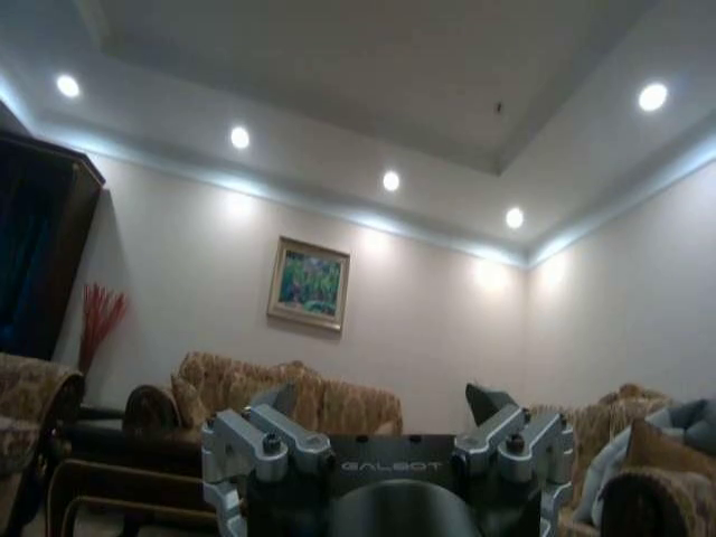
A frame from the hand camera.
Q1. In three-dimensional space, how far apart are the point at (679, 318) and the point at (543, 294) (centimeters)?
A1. That's roughly 150.4 cm.

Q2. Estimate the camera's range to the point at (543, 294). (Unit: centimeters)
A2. Depth: 395.3 cm.

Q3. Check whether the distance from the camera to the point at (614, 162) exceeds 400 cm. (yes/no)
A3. no

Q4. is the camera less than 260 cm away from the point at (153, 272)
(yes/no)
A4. no

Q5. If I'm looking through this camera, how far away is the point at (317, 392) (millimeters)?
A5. 3304 mm or so.

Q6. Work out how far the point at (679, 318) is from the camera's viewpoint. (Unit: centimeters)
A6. 246.3 cm from the camera.

